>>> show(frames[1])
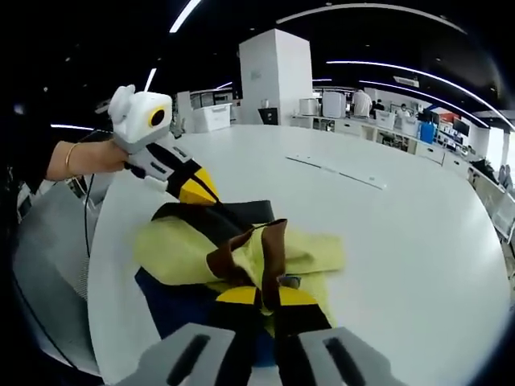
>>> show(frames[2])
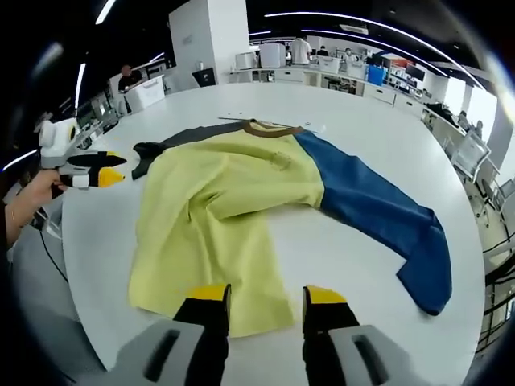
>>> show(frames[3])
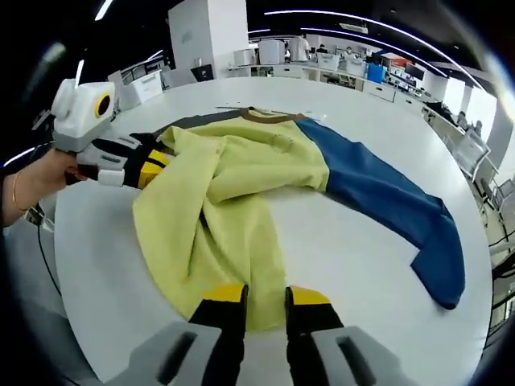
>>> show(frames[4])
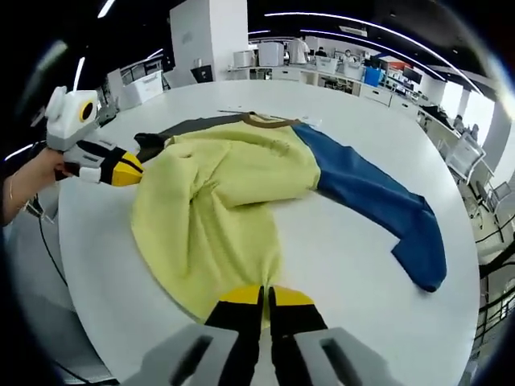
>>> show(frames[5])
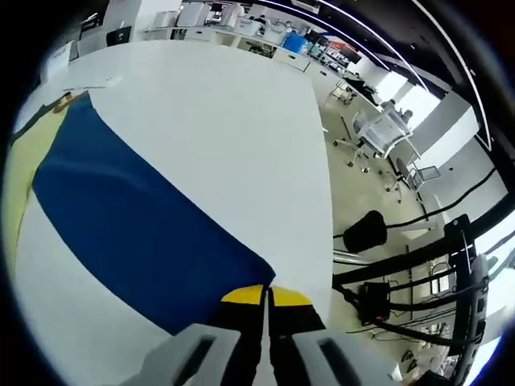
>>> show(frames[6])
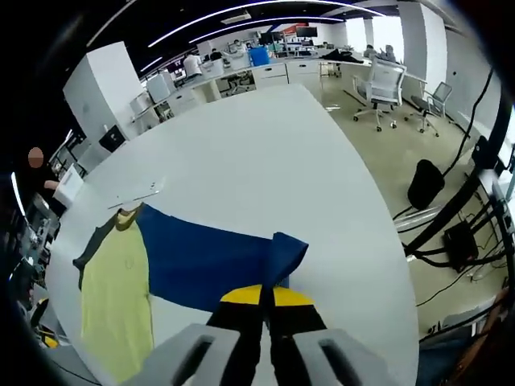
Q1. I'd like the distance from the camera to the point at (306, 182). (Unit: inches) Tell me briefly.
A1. Looks like 10.9 inches.

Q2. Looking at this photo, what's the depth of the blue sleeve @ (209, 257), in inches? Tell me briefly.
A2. Roughly 8.9 inches from the viewpoint.

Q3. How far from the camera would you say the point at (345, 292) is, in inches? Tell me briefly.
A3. It's 6.5 inches away.

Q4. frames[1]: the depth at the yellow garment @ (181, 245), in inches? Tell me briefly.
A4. Around 6.3 inches.

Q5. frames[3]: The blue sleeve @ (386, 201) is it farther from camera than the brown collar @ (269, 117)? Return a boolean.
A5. false

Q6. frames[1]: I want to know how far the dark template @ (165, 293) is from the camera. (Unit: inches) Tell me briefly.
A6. Somewhere near 5.4 inches.

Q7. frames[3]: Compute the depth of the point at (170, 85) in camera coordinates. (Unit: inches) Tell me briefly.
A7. It's 46.9 inches away.

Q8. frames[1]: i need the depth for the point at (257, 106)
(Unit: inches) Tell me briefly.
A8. 106.8 inches or so.

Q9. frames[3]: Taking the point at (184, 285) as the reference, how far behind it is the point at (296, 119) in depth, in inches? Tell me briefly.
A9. Around 6.8 inches deeper.

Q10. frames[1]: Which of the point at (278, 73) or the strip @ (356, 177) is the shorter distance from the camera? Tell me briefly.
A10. Closer: the strip @ (356, 177)

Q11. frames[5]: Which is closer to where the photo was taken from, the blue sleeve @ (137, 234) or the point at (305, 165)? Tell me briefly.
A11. The nearer one is the blue sleeve @ (137, 234).

